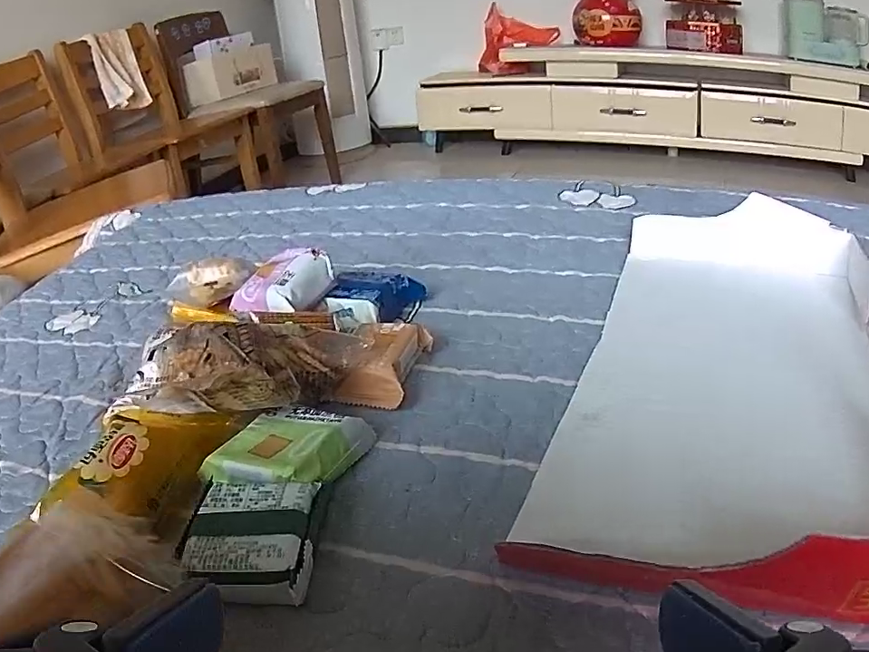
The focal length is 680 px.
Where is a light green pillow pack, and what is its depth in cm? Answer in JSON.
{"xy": [294, 452], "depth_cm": 27.7}
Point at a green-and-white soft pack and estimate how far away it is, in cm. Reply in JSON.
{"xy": [257, 534], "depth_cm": 23.8}
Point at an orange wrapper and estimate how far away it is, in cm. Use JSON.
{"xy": [393, 375], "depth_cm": 33.7}
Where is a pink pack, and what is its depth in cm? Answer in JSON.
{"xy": [284, 282], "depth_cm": 38.9}
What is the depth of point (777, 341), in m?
0.349
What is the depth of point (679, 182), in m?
2.268
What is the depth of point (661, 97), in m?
2.304
